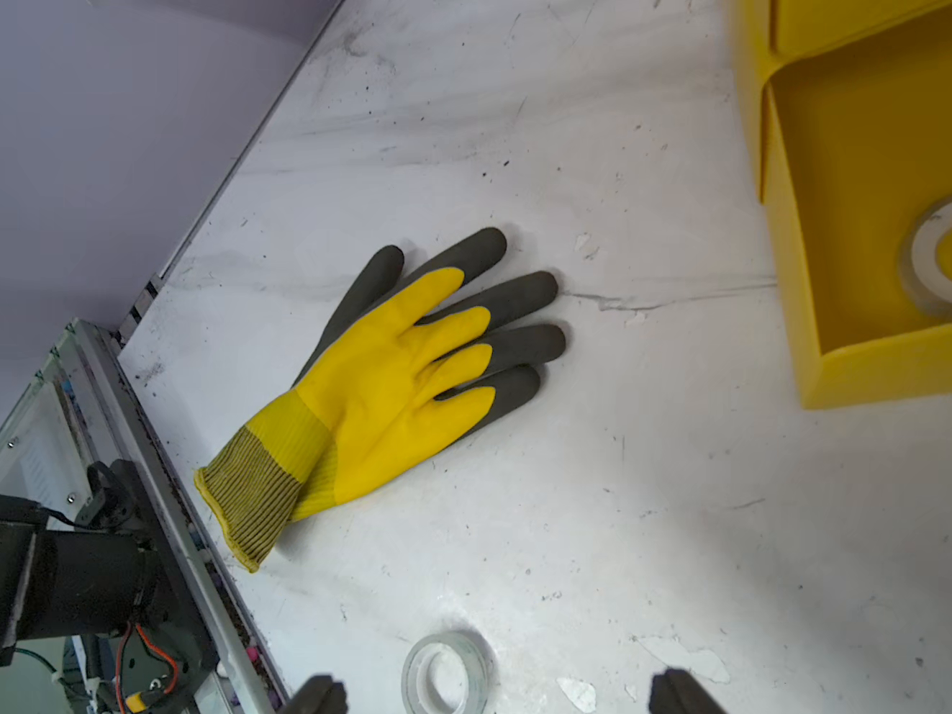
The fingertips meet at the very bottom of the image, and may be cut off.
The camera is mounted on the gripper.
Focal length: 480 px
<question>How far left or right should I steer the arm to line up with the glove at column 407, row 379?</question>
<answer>Left by 1.9 inches.</answer>
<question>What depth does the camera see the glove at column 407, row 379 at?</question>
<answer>~10.5 inches.</answer>
